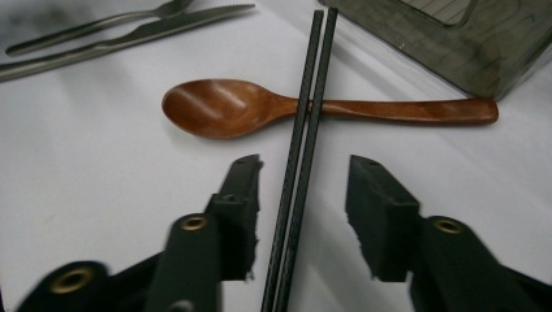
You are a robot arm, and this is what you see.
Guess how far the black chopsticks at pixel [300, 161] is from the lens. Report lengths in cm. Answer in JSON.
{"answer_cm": 15.2}
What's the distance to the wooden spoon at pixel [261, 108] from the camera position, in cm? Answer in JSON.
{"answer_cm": 16.1}
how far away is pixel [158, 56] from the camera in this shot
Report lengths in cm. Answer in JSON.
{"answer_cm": 21.7}
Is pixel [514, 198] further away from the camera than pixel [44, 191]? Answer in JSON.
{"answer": false}
